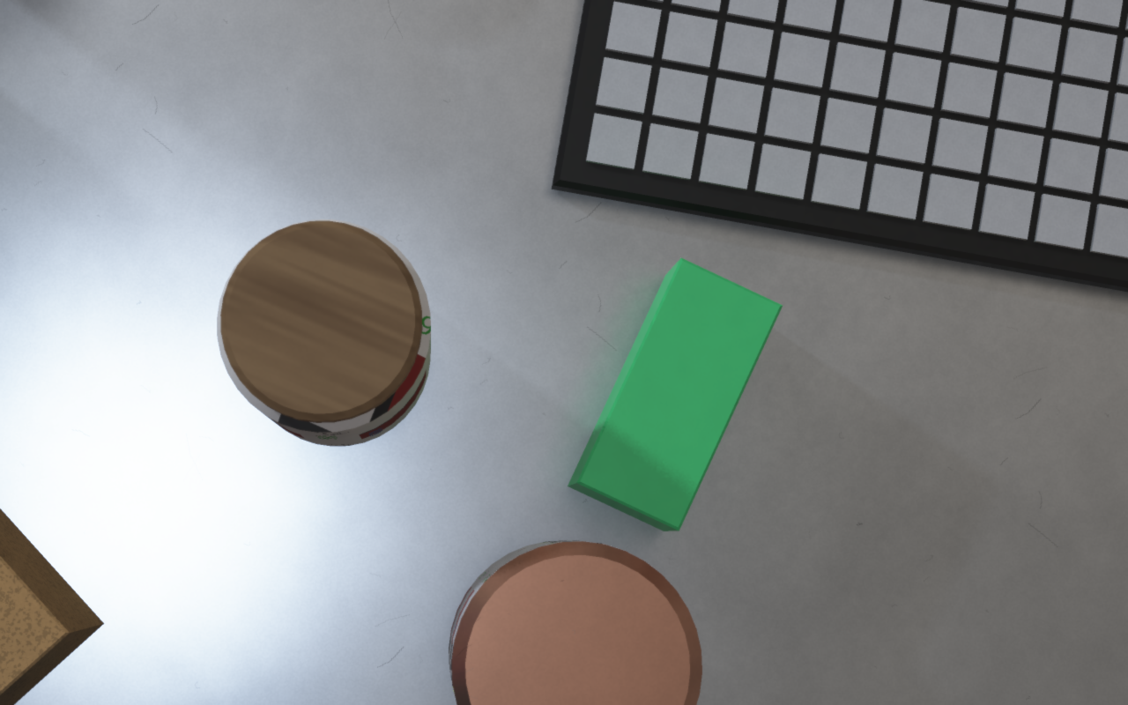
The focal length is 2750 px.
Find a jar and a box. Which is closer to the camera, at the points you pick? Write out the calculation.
Jar: at (326, 331), depth ≈ 76.9 cm
Box: at (675, 396), depth ≈ 86.2 cm
Comparison: 76.9 < 86.2
Answer: jar
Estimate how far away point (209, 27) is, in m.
0.92
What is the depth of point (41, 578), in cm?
86.0
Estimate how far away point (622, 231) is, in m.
0.92
